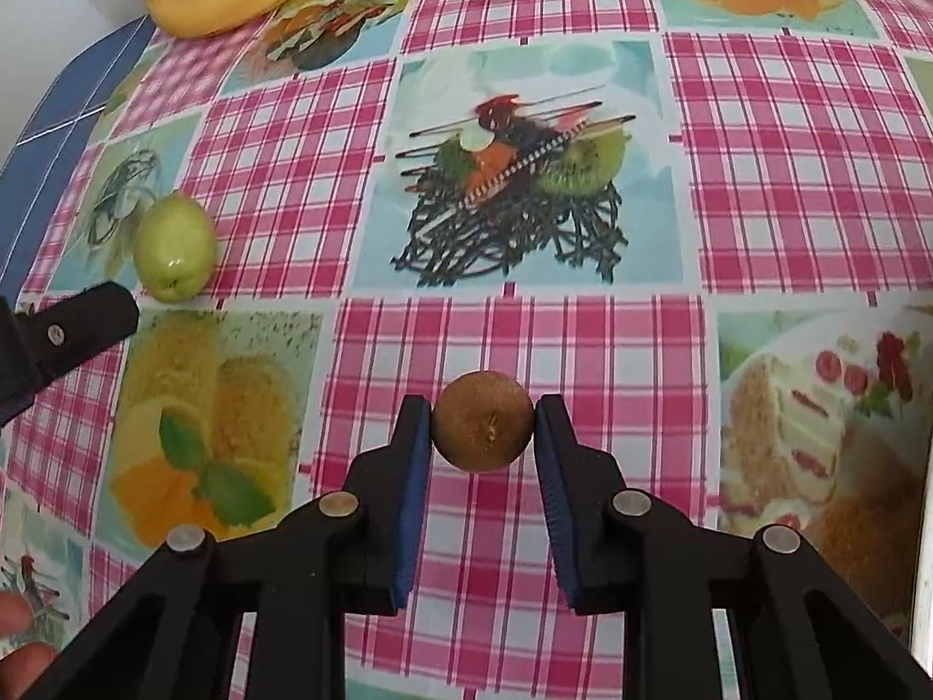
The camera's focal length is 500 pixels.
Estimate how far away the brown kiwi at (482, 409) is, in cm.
12.3
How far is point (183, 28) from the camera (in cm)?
30.2
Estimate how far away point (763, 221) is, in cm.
14.9
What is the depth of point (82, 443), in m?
0.185
